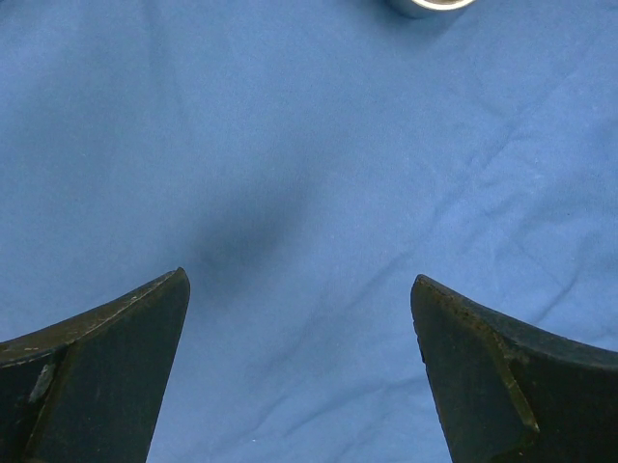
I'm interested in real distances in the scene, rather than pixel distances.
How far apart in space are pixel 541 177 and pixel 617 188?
0.182 ft

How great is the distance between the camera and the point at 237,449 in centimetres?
30.0

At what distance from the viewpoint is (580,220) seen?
0.859 feet

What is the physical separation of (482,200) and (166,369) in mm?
224

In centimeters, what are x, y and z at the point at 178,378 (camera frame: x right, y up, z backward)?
(-9.3, -10.9, -28.4)

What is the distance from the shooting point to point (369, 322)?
0.905ft

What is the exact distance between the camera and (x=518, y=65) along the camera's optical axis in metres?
0.237

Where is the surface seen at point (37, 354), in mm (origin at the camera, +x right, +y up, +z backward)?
(-50, -23, -70)

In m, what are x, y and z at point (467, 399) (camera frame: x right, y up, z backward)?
(0.043, -0.043, -0.097)

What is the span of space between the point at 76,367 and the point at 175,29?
0.710 ft

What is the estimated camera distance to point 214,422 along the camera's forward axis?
11.55 inches

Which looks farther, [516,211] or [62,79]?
[516,211]

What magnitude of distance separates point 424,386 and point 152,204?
0.242m

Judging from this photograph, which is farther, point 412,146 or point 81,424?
point 412,146

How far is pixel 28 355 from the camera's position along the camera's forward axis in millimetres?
69

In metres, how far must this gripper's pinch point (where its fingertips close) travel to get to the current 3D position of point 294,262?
0.115

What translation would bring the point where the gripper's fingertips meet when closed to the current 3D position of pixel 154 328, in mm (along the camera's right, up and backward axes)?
(-44, -10, 33)

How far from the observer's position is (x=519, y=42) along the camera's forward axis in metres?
0.234

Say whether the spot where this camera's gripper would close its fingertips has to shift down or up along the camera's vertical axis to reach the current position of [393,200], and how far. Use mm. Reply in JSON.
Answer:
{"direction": "up", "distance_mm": 42}

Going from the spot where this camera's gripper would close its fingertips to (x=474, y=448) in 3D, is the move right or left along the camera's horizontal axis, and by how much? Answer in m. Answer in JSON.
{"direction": "right", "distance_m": 0.045}

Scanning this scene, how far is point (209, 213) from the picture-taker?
0.255 meters

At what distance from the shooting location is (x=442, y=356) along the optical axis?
0.377 ft

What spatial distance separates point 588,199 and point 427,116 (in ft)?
0.423

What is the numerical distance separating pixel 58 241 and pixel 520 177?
0.318 metres

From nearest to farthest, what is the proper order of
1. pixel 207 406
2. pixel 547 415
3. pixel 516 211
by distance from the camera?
1. pixel 547 415
2. pixel 516 211
3. pixel 207 406

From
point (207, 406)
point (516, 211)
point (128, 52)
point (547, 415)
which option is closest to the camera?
point (547, 415)

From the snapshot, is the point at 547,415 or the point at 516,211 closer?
the point at 547,415
